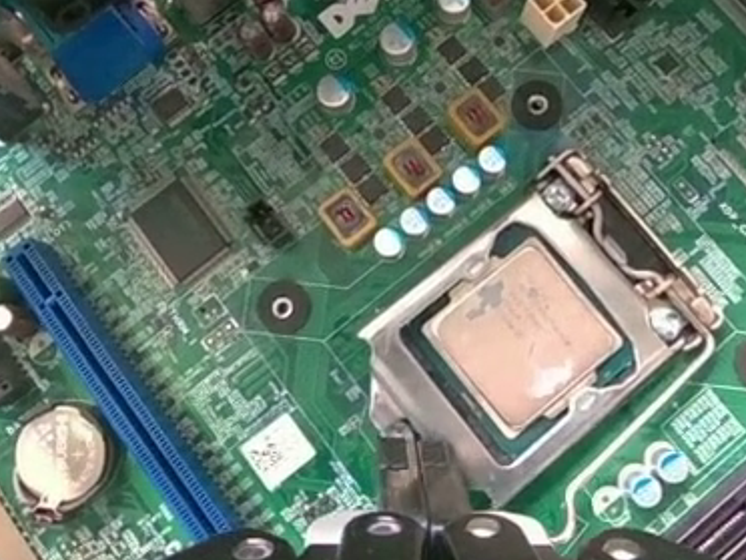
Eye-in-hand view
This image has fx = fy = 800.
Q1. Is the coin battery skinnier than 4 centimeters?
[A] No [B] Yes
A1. [B] Yes

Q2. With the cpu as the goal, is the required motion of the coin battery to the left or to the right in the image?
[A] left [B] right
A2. [B] right

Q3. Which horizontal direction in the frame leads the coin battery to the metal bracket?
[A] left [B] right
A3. [B] right

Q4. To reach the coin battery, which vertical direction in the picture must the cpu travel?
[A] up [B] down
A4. [B] down

